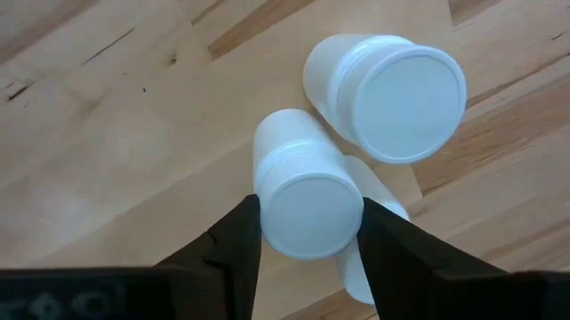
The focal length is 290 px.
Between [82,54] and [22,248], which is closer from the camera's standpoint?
[82,54]

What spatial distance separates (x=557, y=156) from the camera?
7.42 inches

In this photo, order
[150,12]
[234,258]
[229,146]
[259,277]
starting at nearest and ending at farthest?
[234,258] < [150,12] < [229,146] < [259,277]

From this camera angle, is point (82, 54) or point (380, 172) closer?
point (82, 54)

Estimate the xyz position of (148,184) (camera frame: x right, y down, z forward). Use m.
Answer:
(-0.078, 0.012, 0.162)

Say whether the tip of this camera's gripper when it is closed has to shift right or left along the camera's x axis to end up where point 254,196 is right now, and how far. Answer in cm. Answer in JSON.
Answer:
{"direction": "left", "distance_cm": 2.2}

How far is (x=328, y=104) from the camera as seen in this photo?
4.15 inches

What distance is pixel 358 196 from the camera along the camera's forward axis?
0.094 meters

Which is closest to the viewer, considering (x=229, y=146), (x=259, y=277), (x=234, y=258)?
(x=234, y=258)

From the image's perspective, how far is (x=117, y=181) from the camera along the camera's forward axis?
0.159 meters

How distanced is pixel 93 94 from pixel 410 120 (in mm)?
142

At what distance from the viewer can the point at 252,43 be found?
13.8 cm

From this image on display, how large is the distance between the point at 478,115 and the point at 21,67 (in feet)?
0.781

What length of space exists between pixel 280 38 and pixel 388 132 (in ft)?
0.263

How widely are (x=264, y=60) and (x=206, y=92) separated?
3.4 cm

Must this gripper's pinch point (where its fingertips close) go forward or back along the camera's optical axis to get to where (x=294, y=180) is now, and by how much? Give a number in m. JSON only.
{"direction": "back", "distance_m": 0.019}

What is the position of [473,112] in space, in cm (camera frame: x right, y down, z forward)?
(11.0, -2.9, 16.8)

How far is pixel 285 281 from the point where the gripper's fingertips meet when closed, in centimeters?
11.7

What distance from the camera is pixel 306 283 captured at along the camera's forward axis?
0.684 ft

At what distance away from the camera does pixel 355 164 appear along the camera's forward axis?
158 mm

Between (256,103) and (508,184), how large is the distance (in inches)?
6.97

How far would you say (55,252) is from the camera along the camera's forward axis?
0.567 ft

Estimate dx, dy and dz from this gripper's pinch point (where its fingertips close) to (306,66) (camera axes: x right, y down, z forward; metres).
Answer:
(0.000, -0.066, 0.031)

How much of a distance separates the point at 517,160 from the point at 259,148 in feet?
0.566

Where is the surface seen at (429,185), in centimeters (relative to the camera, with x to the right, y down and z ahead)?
(9.2, 1.5, 18.6)

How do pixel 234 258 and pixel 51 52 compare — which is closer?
pixel 234 258

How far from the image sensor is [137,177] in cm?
15.9
